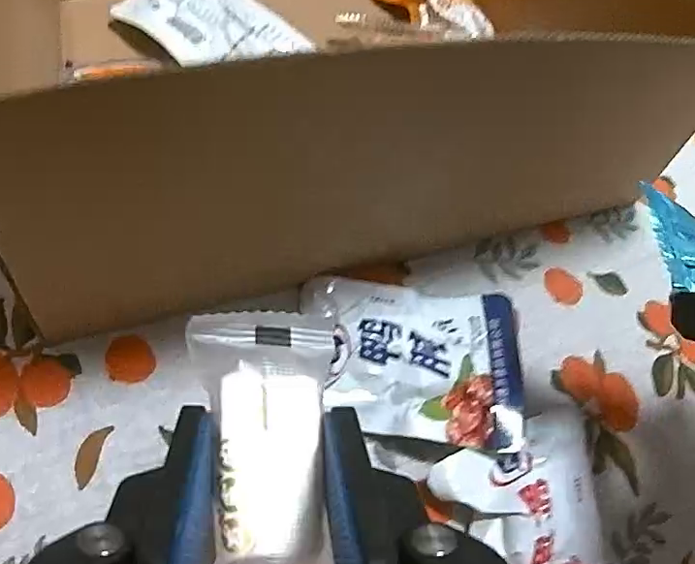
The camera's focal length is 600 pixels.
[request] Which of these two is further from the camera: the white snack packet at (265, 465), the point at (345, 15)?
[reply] the point at (345, 15)
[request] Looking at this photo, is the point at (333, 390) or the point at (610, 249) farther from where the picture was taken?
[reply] the point at (610, 249)
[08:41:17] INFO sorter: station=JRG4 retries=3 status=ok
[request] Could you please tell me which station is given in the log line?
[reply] The station in the log line is JRG4.
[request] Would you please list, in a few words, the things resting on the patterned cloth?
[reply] Cardboard box, white packets, blue packet
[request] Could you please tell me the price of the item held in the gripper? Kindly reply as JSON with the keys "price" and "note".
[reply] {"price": null, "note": "The price can't be told from the photo."}
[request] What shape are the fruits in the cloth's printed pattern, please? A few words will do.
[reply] Roughly round
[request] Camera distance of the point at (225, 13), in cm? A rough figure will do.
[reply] ~29 cm
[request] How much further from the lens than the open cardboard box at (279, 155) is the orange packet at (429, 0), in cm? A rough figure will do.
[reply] ~18 cm
